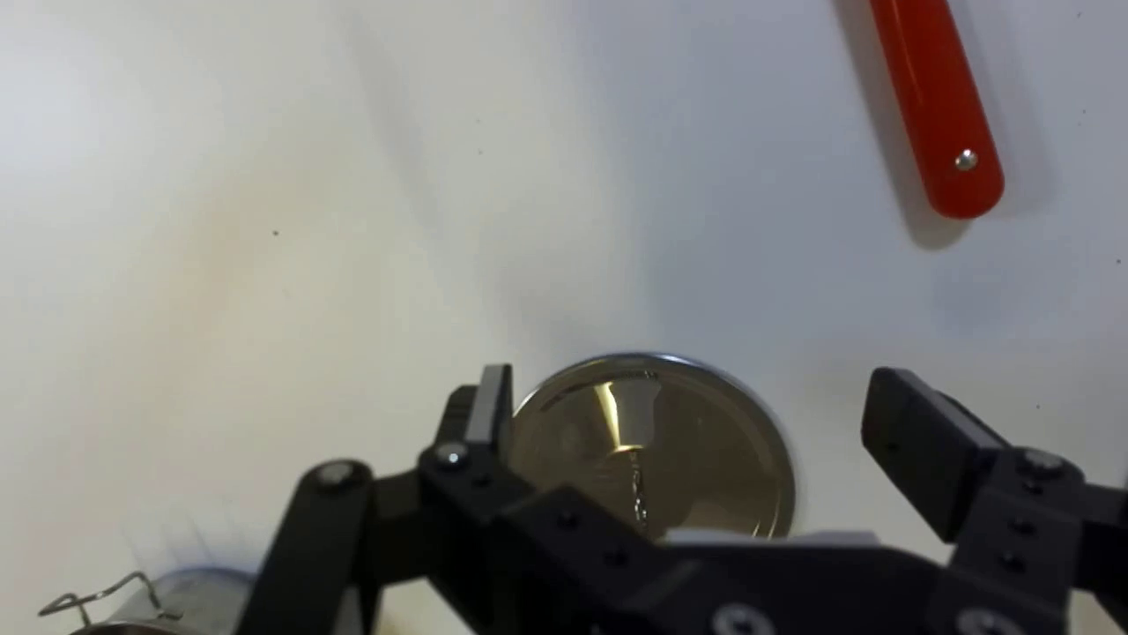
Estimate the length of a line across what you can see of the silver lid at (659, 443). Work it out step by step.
True span: about 9.4 cm
Edge pixels: (537, 389), (794, 503)
Apparent span = sqrt((794 - 537)^2 + (503 - 389)^2) = 281 px
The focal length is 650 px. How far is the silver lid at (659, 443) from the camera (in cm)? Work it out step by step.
Depth = focal length * true span / apparent span = 650 * 9.4 / 281 = 21.7 cm
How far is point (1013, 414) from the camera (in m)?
0.199
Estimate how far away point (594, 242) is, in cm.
20.1
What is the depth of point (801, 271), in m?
0.195
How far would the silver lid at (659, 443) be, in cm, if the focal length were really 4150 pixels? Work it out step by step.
Depth = focal length * true span / apparent span = 4150 * 9.4 / 281 = 138.8 cm
